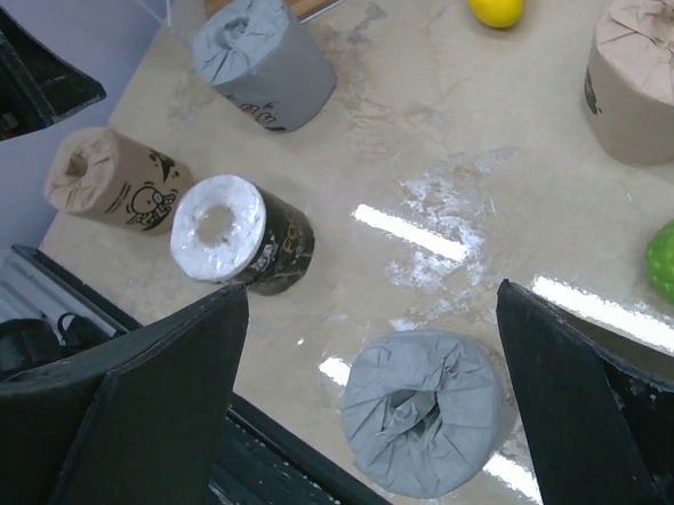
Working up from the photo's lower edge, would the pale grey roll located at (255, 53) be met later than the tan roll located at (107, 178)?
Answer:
yes
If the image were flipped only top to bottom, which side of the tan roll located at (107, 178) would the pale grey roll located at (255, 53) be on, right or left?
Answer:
right
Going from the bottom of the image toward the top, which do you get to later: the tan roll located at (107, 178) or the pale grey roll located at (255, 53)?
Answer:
the pale grey roll
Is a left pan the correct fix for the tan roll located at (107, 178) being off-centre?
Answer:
yes
